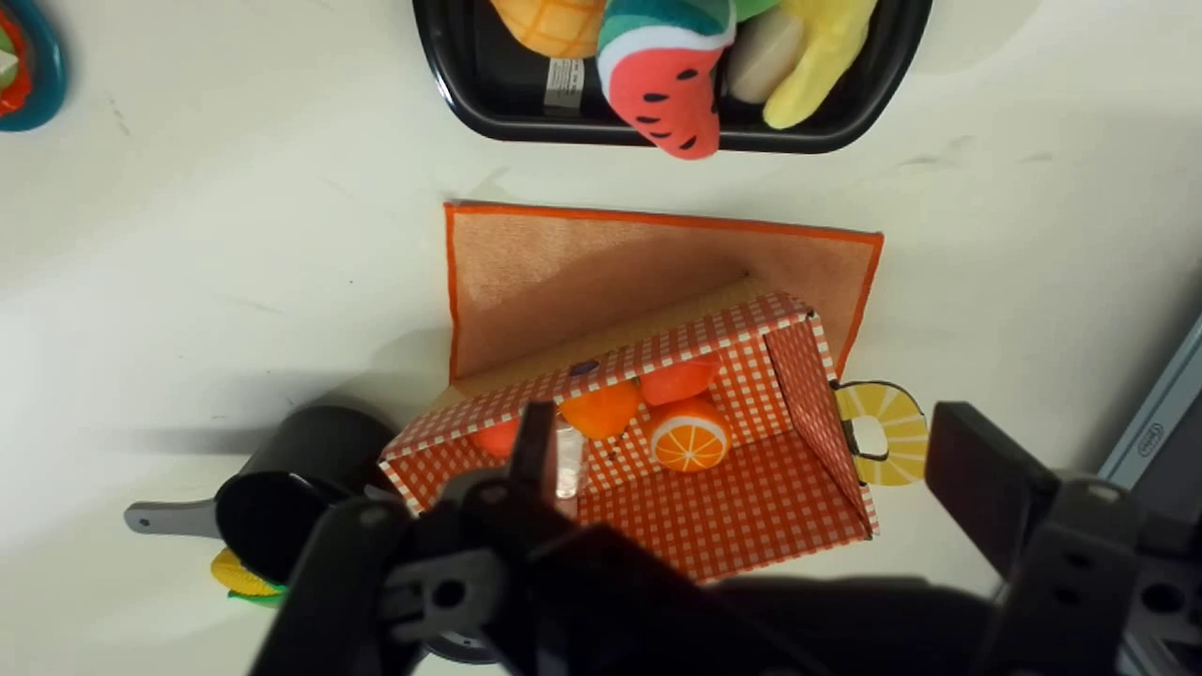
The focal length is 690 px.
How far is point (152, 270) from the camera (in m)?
0.446
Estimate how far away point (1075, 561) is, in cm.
9.1
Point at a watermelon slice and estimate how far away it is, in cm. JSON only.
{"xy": [665, 38], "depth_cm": 24.6}
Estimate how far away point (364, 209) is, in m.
0.427
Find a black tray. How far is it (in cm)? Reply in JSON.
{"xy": [490, 73], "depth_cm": 38.3}
